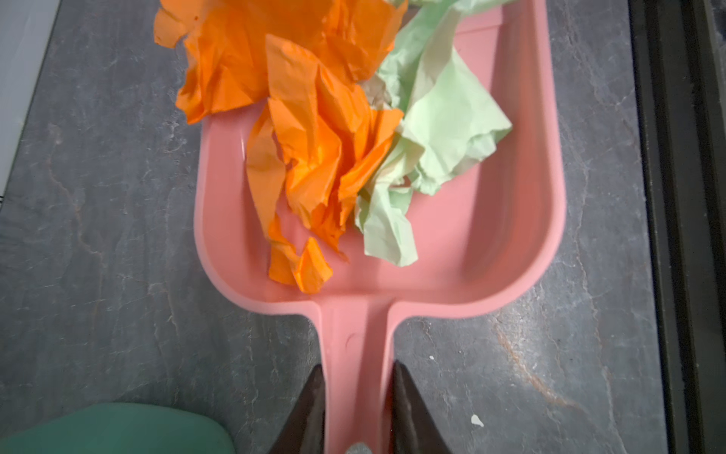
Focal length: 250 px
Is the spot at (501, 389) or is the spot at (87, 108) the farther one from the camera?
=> The spot at (87, 108)
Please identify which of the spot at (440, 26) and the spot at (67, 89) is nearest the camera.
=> The spot at (440, 26)
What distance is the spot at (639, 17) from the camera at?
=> 24.3 centimetres
